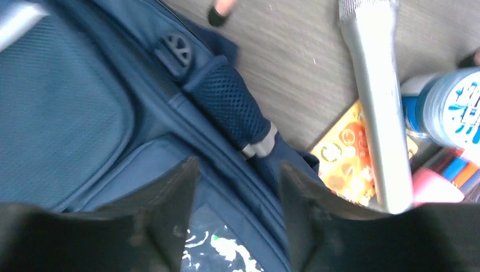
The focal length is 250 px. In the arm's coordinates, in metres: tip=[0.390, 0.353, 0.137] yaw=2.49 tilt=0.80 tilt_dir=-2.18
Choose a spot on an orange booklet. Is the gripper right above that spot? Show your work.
Orange booklet: at (345, 161)
Going straight down, the gripper lands at: (238, 156)
Offset right in the image ≈ 0.108 m
Offset up in the image ≈ -0.017 m
Image right, in the arm's axes = (cos(yaw), sin(yaw)) = (cos(2.49), sin(2.49)) = (-0.795, 0.606)
Image up, in the arm's axes = (-sin(yaw), cos(yaw)) = (-0.606, -0.795)
Move = offset right · image right + offset up · image up = 0.108 · (-0.795, 0.606) + (-0.017) · (-0.606, -0.795) = (-0.076, 0.079) m
New position = tip + move = (0.390, 0.353) + (-0.076, 0.079) = (0.314, 0.432) m
Length of the move = √((-0.076)² + 0.079²) = 0.110 m
Lined up (within 0.02 m)? 0.110 ≥ 0.02, so no
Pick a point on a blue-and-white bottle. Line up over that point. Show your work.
Blue-and-white bottle: at (453, 107)
Going straight down, the gripper lands at: (238, 156)
Offset right in the image ≈ 0.164 m
Offset up in the image ≈ 0.037 m
Image right, in the arm's axes = (cos(yaw), sin(yaw)) = (cos(2.49), sin(2.49)) = (-0.795, 0.606)
Image up, in the arm's axes = (-sin(yaw), cos(yaw)) = (-0.606, -0.795)
Move = offset right · image right + offset up · image up = 0.164 · (-0.795, 0.606) + 0.037 · (-0.606, -0.795) = (-0.153, 0.070) m
New position = tip + move = (0.390, 0.353) + (-0.153, 0.070) = (0.237, 0.423) m
Length of the move = √((-0.153)² + 0.070²) = 0.168 m
Already lined up (within 0.02 m)? 0.168 ≥ 0.02, so no
